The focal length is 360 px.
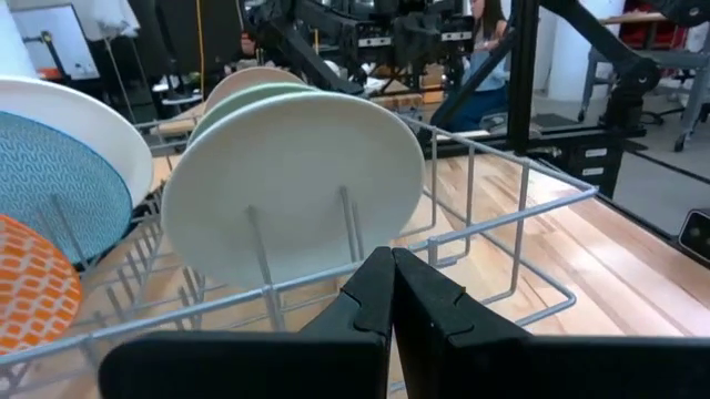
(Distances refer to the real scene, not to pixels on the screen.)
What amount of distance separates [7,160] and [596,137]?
983 mm

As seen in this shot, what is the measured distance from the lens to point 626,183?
80.31 inches

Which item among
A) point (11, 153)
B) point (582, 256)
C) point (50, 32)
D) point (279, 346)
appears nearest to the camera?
point (279, 346)

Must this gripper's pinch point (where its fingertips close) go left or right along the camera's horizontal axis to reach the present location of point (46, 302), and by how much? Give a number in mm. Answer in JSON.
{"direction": "left", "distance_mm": 252}

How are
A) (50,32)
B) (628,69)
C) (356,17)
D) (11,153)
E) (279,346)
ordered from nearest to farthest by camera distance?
1. (279,346)
2. (11,153)
3. (356,17)
4. (628,69)
5. (50,32)

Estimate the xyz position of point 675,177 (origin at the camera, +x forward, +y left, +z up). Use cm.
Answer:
(204.2, -182.0, 14.3)

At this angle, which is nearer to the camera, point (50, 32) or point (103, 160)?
point (103, 160)

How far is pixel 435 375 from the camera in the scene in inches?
2.56

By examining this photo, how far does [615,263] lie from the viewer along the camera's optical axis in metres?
0.411

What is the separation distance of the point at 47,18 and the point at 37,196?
4751 mm

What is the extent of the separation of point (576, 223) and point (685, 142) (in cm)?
289.2

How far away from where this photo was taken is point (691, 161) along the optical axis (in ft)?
7.327

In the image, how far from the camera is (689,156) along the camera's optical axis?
230.6cm

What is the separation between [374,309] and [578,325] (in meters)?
0.348

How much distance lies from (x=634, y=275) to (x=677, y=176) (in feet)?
7.484

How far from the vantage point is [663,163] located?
2185 mm

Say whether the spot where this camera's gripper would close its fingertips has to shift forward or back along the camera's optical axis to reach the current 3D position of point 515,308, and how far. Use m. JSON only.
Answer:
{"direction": "forward", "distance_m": 0.248}

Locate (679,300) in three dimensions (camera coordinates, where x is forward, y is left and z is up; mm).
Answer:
(346, -313, -96)

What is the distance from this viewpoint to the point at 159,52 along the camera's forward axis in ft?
12.588

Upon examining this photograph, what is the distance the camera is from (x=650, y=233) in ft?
1.493

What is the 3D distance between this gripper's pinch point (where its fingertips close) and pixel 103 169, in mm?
398

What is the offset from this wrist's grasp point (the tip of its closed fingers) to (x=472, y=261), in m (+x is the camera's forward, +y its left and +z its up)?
(0.326, -0.127, -0.052)

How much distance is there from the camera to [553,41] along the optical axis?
3.700 meters

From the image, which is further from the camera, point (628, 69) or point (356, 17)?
point (628, 69)

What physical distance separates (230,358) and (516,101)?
0.812 meters

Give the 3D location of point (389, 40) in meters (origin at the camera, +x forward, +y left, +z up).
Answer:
(0.529, -0.046, 0.240)

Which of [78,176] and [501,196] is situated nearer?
[78,176]
